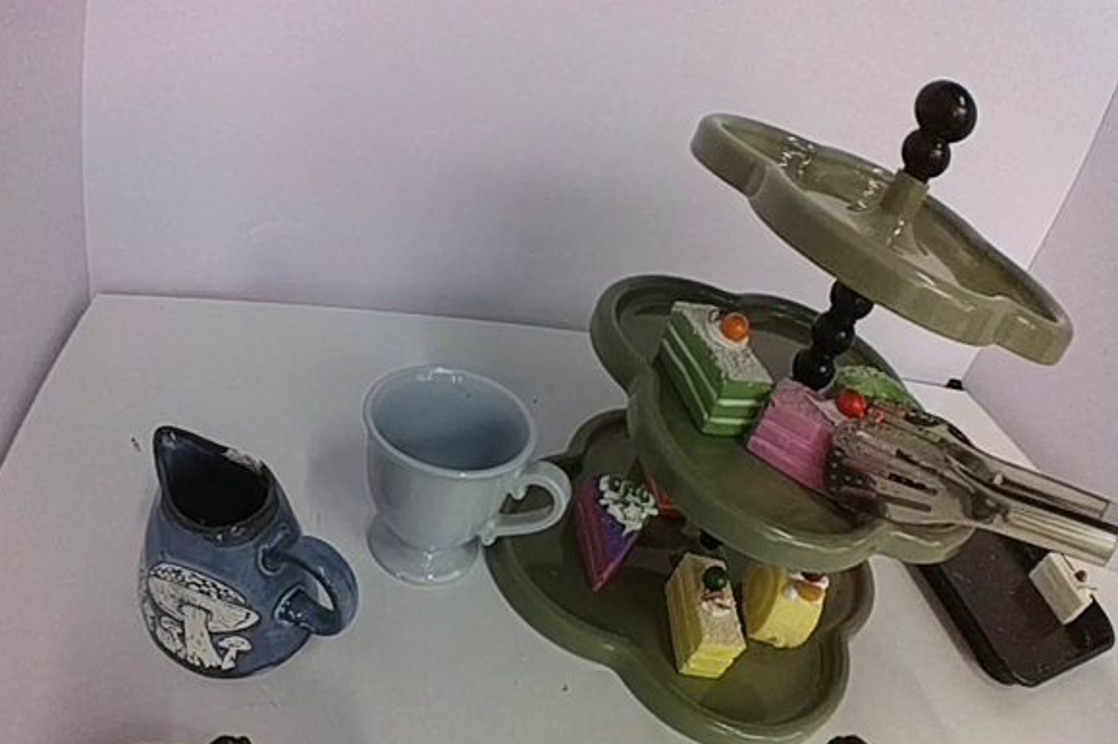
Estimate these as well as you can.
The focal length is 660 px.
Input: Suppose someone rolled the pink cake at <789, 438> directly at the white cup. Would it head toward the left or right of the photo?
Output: left
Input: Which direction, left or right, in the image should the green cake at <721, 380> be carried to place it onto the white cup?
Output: left
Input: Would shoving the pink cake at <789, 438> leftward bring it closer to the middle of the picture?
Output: yes
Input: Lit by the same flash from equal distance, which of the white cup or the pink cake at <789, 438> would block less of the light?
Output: the pink cake
